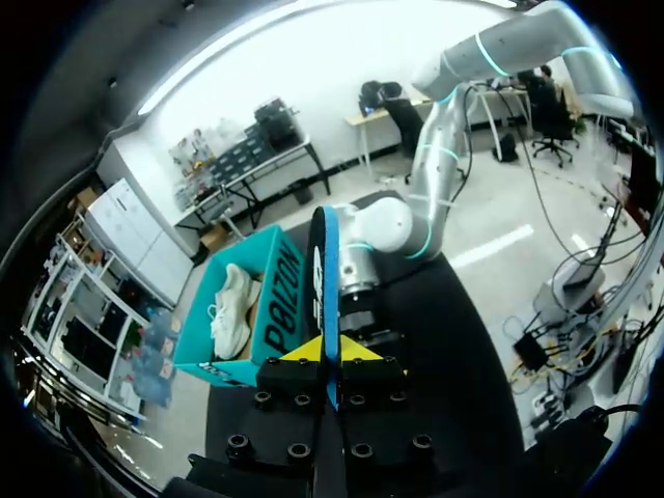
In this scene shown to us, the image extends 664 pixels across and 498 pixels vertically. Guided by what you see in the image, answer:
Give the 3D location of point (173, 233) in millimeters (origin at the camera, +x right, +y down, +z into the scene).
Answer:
(-2372, -309, 2634)

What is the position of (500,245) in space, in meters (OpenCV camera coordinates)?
(1.192, -0.066, 1.227)

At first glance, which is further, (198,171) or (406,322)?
(198,171)

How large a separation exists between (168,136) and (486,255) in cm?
411.5

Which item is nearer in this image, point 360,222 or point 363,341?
point 363,341

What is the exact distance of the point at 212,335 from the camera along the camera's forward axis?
21.24 inches

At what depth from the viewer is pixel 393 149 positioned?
289.7cm

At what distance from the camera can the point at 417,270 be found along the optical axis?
1.656ft

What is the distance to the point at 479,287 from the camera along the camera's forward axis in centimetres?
111.6

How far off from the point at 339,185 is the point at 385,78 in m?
1.664

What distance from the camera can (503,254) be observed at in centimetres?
116.9

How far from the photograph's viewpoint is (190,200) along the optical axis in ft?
9.223

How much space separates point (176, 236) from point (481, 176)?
4.025 meters

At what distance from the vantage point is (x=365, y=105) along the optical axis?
2.230 m

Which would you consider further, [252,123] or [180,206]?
[180,206]

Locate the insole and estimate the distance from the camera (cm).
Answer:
(329, 280), 10.3 cm

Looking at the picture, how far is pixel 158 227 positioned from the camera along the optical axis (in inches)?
93.69

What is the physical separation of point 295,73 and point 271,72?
308mm
